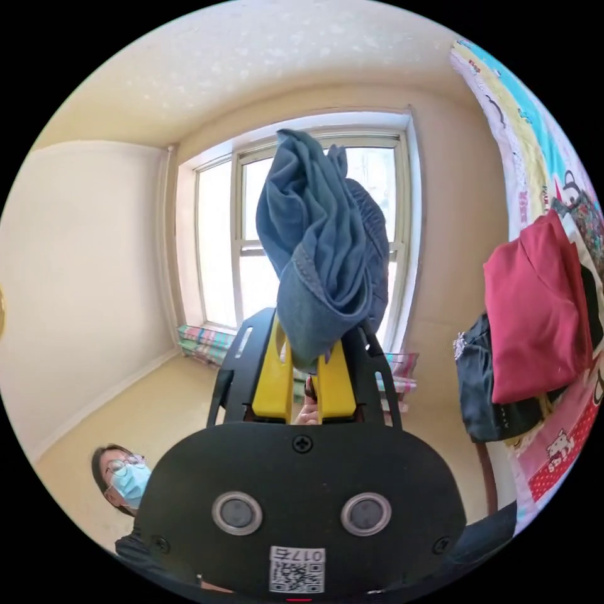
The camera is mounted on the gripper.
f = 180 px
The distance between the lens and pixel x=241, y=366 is 7.5 centimeters.
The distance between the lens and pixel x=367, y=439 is 4.4 centimeters.
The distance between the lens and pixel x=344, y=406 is 6.1 centimeters.
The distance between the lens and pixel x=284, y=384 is 6.9 centimeters.
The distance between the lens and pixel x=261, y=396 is 6.5 centimeters.
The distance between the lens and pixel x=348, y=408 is 6.0 centimeters.
